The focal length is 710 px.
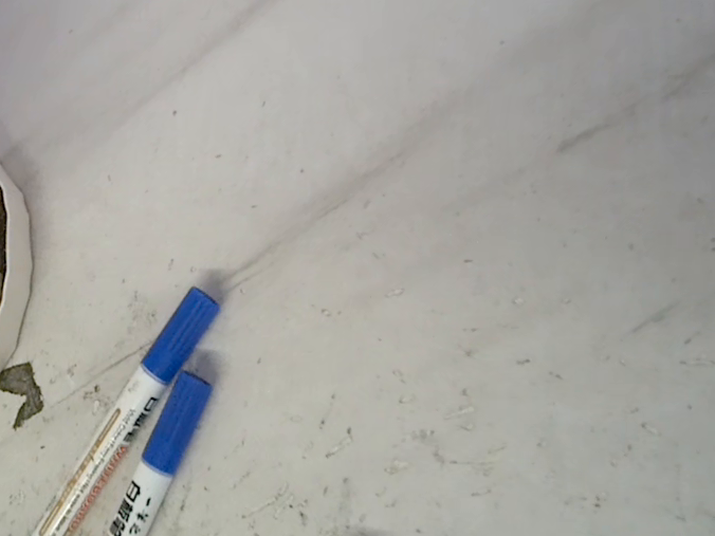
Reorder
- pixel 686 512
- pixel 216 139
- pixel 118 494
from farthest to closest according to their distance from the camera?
pixel 216 139, pixel 118 494, pixel 686 512

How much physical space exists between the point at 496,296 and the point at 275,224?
0.257ft

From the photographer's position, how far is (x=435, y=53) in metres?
0.266

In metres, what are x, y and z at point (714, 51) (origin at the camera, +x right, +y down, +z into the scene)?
(0.090, -0.055, 0.239)

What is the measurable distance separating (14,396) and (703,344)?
247 millimetres

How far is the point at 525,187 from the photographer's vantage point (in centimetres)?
24.6

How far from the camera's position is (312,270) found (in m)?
0.262

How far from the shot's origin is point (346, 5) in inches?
11.11

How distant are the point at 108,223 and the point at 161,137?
4.2 centimetres

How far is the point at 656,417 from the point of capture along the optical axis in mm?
222

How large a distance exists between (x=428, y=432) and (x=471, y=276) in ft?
0.154

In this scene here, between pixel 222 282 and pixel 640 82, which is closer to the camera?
pixel 640 82

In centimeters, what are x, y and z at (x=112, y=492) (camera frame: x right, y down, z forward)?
(-9.4, 8.3, 26.7)

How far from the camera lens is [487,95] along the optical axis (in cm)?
25.6

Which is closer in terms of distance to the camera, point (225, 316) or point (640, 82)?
point (640, 82)

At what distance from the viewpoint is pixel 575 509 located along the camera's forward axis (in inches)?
8.73

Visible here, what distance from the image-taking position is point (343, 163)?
26.8 centimetres

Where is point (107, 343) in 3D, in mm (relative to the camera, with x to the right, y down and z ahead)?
(-103, 30, 285)

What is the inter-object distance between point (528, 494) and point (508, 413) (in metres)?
0.021

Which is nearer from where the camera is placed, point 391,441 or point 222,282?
point 391,441

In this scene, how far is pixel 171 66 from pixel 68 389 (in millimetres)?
140

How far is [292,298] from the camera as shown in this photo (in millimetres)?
262

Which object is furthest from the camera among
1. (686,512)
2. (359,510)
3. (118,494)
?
(118,494)
